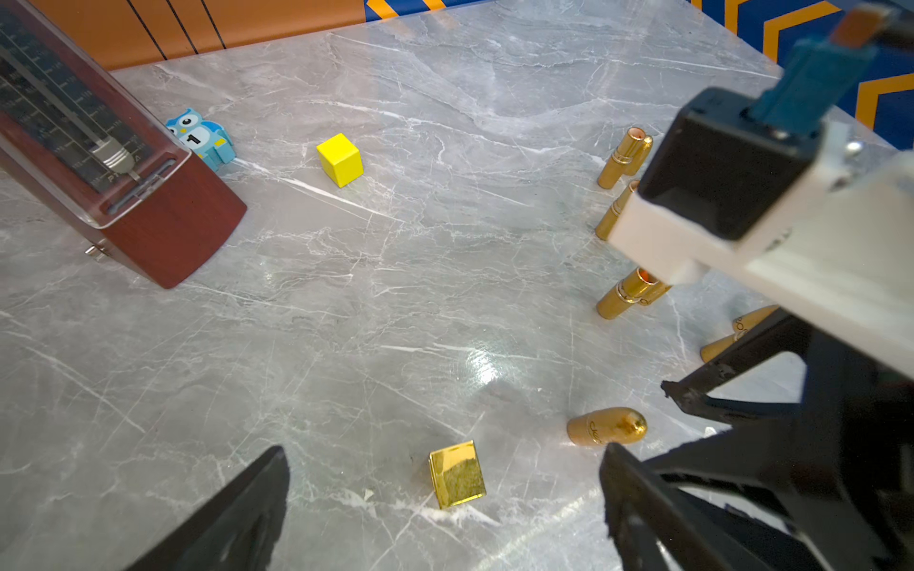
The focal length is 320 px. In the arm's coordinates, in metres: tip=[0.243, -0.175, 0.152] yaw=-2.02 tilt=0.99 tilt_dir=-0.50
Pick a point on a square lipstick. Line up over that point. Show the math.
Square lipstick: pixel (457, 474)
Spot straight below the gripper: (436, 465)
Gap right in the picture ≈ 0.010 m
Gap up in the picture ≈ -0.004 m
Picture right, in the arm's axes = (cos(yaw), sin(yaw)) = (cos(-2.02), sin(-2.02)) = (-0.434, -0.901)
Picture up, in the arm's axes = (-sin(yaw), cos(yaw)) = (0.901, -0.434)
Move = gap right × picture right + gap up × picture up = 0.010 × (-0.434, -0.901) + (-0.004) × (0.901, -0.434) = (-0.008, -0.007) m
New position = tip + move = (0.243, -0.175) + (-0.008, -0.007) = (0.235, -0.182) m
Length of the move = √((-0.008)² + (-0.007)²) = 0.011 m
Lined up to begin with (within 0.02 m)? 0.011 < 0.02, so yes
